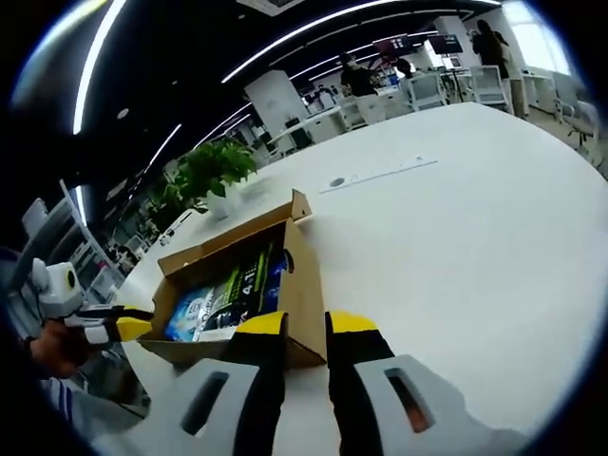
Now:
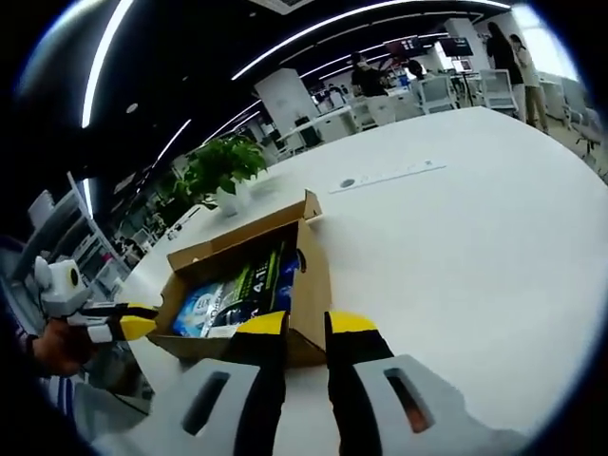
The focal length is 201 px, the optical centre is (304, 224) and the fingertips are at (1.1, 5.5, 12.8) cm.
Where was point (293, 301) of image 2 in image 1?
[280, 303]
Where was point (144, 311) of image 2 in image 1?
[140, 312]
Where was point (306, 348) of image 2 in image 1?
[297, 350]
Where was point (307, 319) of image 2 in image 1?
[299, 321]
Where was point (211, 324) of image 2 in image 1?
[202, 328]
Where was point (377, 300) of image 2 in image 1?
[370, 299]
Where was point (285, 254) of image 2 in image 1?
[273, 255]
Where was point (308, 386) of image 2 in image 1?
[306, 387]
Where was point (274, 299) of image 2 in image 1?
[263, 302]
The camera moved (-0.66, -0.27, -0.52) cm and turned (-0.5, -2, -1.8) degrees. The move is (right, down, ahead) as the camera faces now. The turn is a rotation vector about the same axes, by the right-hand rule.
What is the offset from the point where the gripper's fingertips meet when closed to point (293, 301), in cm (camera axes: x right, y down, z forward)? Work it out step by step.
Same point in image 1: (280, 303)
Lens distortion: small
Corrected for the turn = (280, 303) rotated by (0.5, 2, 1.8) degrees = (285, 300)
Disparity in x = 285 - 293 = -8 px, too small to triangulate
Depth: about 15.1 cm
Right of the camera: about -0.9 cm
Down from the camera: about 6.2 cm
From the fingertips = (right, down, depth) - fingertips = (-0.9, 6.2, 15.1) - (1.1, 5.5, 12.8) = (-2.0, 0.7, 2.3) cm
If I closed now, would that point be between the fingertips? no
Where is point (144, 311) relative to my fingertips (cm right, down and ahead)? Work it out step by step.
Same point in image 1: (140, 312)
Lens distortion: too large to triangulate
Depth: about 18.6 cm
Right of the camera: about -21.6 cm
Down from the camera: about 11.7 cm
From the fingertips = (right, down, depth) - fingertips = (-21.6, 11.7, 18.6) - (1.1, 5.5, 12.8) = (-22.7, 6.2, 5.8) cm
If I closed now, would that point be between the fingertips? no
